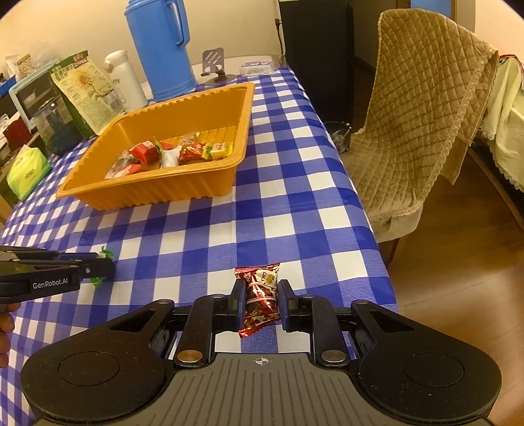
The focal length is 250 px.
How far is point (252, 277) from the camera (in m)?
0.145
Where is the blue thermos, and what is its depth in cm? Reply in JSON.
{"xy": [162, 49], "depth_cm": 44.8}
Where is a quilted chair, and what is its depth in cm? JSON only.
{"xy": [409, 124], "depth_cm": 59.4}
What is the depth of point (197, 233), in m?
0.249
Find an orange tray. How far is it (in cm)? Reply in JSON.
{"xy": [147, 196], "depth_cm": 27.5}
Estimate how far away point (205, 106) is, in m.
0.353
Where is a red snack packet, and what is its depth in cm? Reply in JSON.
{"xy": [258, 295], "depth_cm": 13.6}
